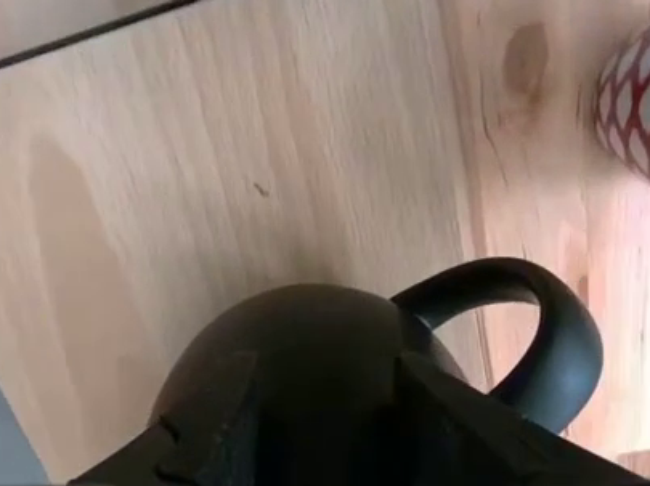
Say whether the handle seen at [554, 395] is left of the gripper.
(a) No (b) Yes
(a) No

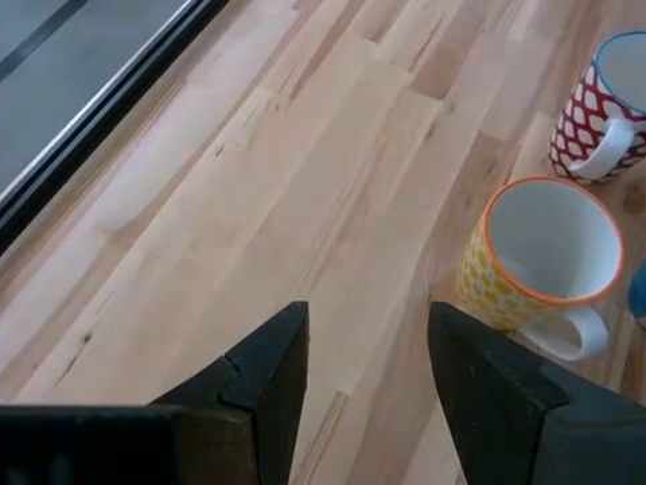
Say whether the red-and-white patterned mug seen at [645, 89] is left of the gripper.
(a) No (b) Yes
(a) No

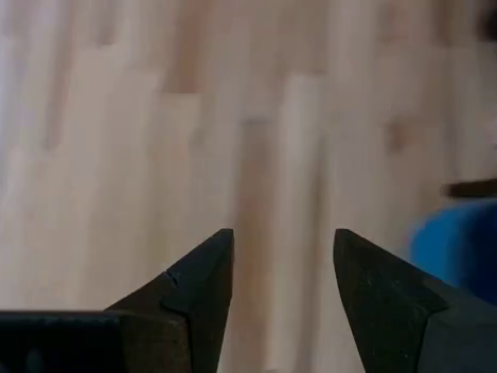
Say whether the blue mug seen at [496, 246] is left of the gripper.
(a) Yes (b) No
(b) No

